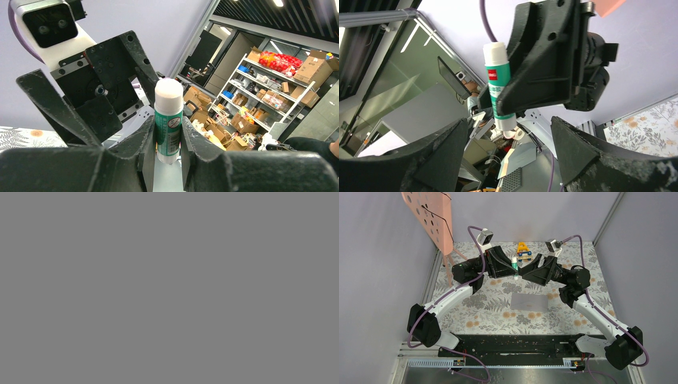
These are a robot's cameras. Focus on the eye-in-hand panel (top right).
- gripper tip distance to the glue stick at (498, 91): 2.6 centimeters
